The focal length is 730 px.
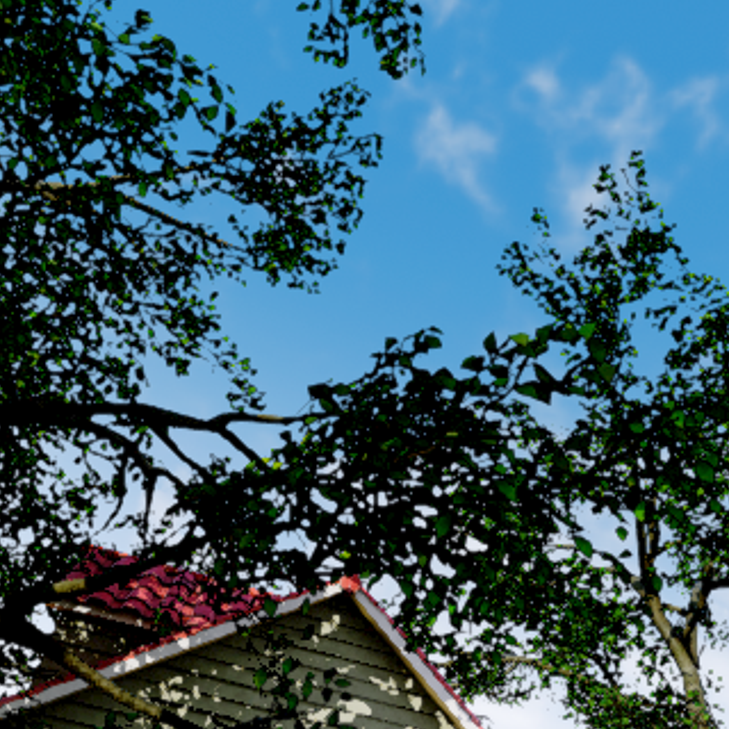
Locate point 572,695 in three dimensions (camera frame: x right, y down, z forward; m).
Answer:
(5.93, 9.51, 19.18)

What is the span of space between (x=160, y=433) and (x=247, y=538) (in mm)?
5503

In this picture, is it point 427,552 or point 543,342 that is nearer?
point 543,342

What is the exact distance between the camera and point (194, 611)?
1114 cm

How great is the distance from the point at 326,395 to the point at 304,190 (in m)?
15.9

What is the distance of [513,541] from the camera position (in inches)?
157

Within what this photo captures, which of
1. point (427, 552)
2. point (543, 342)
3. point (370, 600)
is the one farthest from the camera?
point (370, 600)

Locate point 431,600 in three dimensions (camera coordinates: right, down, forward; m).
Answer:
(0.41, 1.45, 4.21)

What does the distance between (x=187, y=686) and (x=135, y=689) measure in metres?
0.71

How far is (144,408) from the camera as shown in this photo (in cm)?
864

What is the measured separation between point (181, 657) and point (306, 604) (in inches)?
285

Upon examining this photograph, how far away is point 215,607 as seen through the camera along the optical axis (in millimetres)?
9688

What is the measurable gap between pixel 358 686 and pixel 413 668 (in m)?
0.88

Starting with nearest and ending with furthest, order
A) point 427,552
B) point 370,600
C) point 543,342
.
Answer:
point 543,342
point 427,552
point 370,600

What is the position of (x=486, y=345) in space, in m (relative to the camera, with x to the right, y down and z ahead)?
(0.46, -0.04, 2.72)

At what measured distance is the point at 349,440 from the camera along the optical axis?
15.0 ft

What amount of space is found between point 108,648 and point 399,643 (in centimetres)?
438

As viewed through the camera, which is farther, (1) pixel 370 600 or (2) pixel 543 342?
(1) pixel 370 600

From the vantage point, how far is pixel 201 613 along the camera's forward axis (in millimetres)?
11057

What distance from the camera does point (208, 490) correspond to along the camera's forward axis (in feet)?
13.2

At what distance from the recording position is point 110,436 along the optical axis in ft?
35.1

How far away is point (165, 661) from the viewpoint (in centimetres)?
1020
